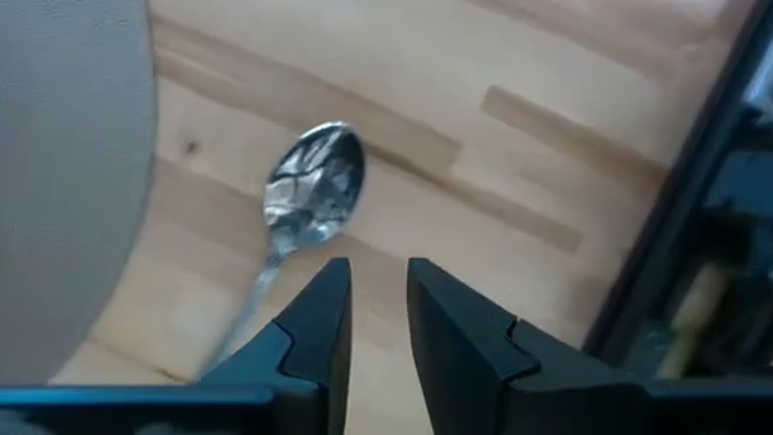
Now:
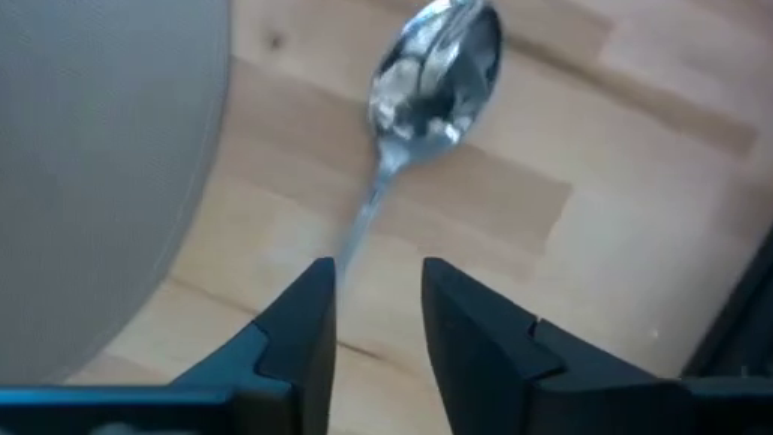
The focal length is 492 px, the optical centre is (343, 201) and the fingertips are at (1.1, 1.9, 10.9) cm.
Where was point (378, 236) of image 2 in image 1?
[271, 309]
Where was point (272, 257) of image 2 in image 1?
[181, 324]
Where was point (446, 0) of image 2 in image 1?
[326, 126]
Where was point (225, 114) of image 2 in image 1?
[148, 204]
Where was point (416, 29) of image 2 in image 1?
[302, 145]
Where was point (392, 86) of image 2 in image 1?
[282, 188]
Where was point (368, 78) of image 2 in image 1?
[263, 181]
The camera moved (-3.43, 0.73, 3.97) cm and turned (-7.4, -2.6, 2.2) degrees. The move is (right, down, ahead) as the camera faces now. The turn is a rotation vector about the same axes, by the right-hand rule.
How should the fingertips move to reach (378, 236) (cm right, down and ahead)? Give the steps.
Same point in image 1: (271, 309)
Lens distortion: small
With the camera's turn undone = (271, 309) rotated by (7.4, 2.6, -2.2) degrees = (298, 246)
Parallax in x = 298 - 378 = -80 px
Pixels from centre = 298 - 343 = -45 px
Depth = (focal length * move right - pixels from centre * move ahead) / parallax = (492 * (-3.43) - (-45) * 3.97) / (-80) = (-1687.56 - (-178.65)) / (-80) = -1508.91 / (-80) = 18.9 cm
Right of the camera = (x - centre x) * depth / focal length = (378 - 343) * 18.9 / 492 = 1.3 cm
Down from the camera = (y - centre y) * depth / focal length = (236 - 201) * 18.9 / 492 = 1.3 cm
Offset = (right, down, depth) - fingertips = (1.3, 1.3, 18.9) - (1.1, 1.9, 10.9) = (0.2, -0.6, 8.0) cm
Would closing now pinch that exact spot? no
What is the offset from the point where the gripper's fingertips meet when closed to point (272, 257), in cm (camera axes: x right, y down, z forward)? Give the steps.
Same point in image 1: (181, 324)
Lens distortion: small
With the camera's turn undone = (181, 324) rotated by (7.4, 2.6, -2.2) degrees = (212, 262)
Parallax in x = 212 - 272 = -60 px
Pixels from centre = 212 - 343 = -131 px
Depth = (focal length * move right - pixels from centre * move ahead) / parallax = (492 * (-3.43) - (-131) * 3.97) / (-60) = (-1687.56 - (-520.07)) / (-60) = -1167.49 / (-60) = 19.5 cm
Right of the camera = (x - centre x) * depth / focal length = (272 - 343) * 19.5 / 492 = -2.8 cm
Down from the camera = (y - centre y) * depth / focal length = (257 - 201) * 19.5 / 492 = 2.2 cm
Offset = (right, down, depth) - fingertips = (-2.8, 2.2, 19.5) - (1.1, 1.9, 10.9) = (-3.9, 0.3, 8.6) cm
Would closing now pinch that exact spot? no
